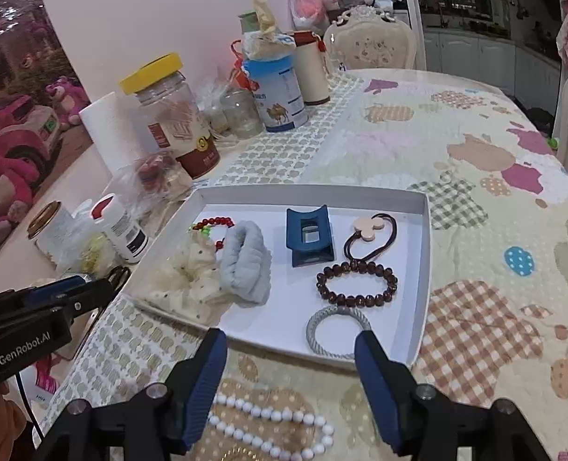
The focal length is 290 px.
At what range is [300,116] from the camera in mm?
585

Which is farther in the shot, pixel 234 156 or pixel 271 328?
pixel 234 156

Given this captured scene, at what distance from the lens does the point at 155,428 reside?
0.192 ft

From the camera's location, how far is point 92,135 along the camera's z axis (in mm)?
436

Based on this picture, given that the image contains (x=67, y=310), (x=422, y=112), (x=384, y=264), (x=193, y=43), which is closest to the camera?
(x=67, y=310)

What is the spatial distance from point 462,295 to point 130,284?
38.5 cm

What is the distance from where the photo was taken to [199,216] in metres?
0.438

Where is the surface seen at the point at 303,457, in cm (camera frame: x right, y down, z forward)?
(1.4, 17.1, 16.6)

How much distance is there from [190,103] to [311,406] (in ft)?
1.702

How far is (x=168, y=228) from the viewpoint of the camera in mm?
392

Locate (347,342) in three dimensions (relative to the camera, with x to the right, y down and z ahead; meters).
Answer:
(0.056, 0.098, 0.233)

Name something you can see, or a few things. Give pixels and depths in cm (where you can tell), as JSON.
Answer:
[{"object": "shallow white cardboard tray", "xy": [421, 269]}, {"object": "white pearl necklace", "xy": [273, 428]}, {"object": "patchwork tablecloth", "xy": [510, 186], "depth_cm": 31.6}, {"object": "dark beaded bracelet", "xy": [357, 285]}]

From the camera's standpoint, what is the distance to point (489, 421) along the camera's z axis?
0.183 feet

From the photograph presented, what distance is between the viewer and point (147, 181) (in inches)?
18.42

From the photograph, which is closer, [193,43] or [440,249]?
[440,249]

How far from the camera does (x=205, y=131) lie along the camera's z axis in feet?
1.752

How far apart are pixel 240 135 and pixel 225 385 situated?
0.544 metres

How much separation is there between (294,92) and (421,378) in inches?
21.71
